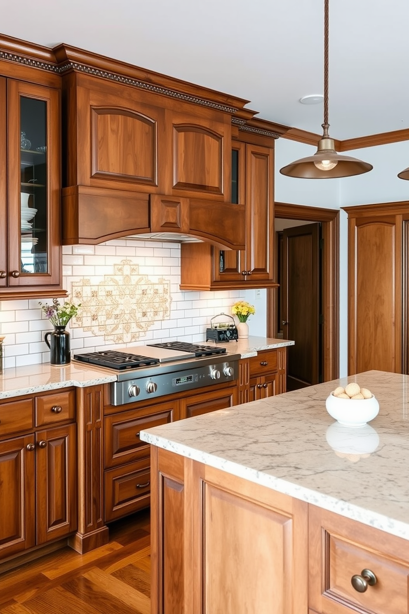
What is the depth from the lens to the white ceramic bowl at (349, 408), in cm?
194.9
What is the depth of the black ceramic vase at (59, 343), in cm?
333.4
